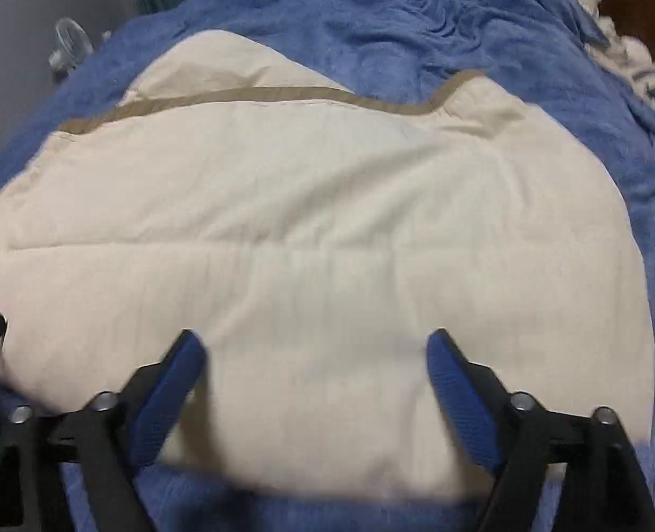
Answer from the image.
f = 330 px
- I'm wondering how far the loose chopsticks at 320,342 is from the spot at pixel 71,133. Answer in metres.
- I'd need a view that shows the loose chopsticks, and this one doesn't.
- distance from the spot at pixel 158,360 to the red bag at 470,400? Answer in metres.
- I don't see a red bag.
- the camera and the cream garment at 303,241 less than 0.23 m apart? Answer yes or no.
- yes
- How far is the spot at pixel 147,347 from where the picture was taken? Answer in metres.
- 0.113 m
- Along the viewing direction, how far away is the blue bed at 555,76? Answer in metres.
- 0.313 m
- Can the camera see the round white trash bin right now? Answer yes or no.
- no
